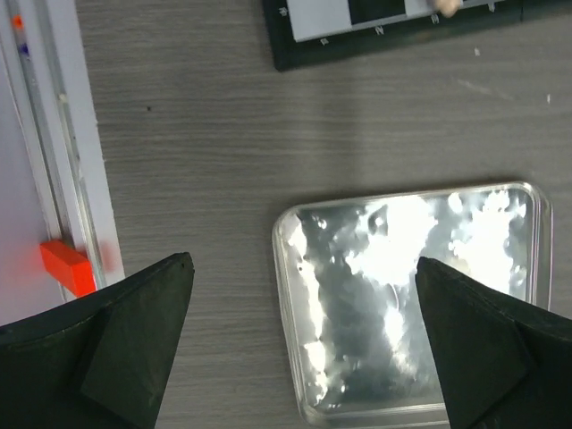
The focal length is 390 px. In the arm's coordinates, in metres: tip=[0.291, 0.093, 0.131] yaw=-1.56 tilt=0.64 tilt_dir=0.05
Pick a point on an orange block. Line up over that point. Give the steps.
Orange block: pixel (67, 266)
Going straight down, the gripper lands at: (309, 201)
Gap right in the picture ≈ -0.176 m
Gap up in the picture ≈ -0.049 m
Picture right, in the arm's axes = (cos(yaw), sin(yaw)) = (cos(-1.56), sin(-1.56)) = (0.011, -1.000)
Picture up, in the arm's axes = (-sin(yaw), cos(yaw)) = (1.000, 0.011)
Move = gap right × picture right + gap up × picture up = -0.176 × (0.011, -1.000) + (-0.049) × (1.000, 0.011) = (-0.051, 0.175) m
New position = tip + move = (0.291, 0.093) + (-0.051, 0.175) = (0.240, 0.268) m
Length of the move = √((-0.051)² + 0.175²) = 0.182 m
Already lined up (within 0.02 m)? 0.182 ≥ 0.02, so no
